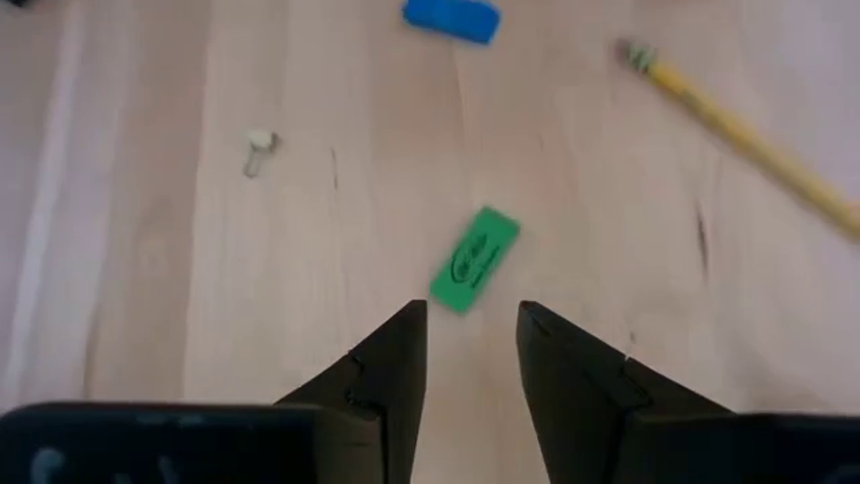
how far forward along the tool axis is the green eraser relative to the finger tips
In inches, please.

3.3in

